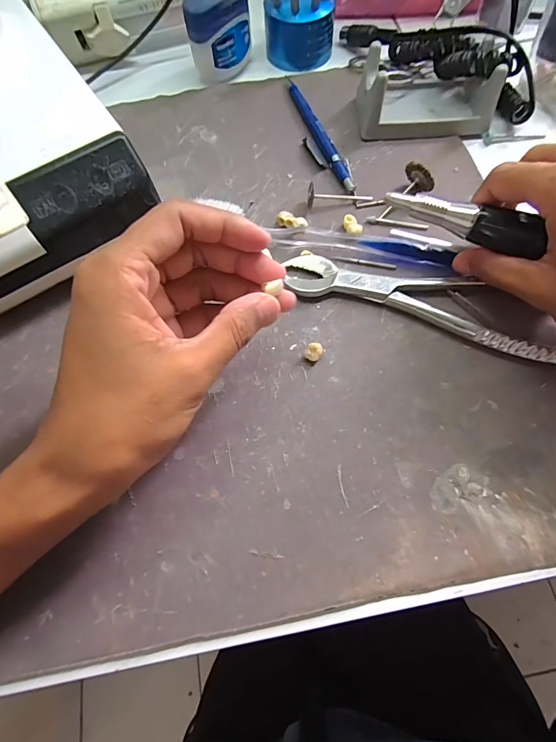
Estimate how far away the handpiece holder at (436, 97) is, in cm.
28.9
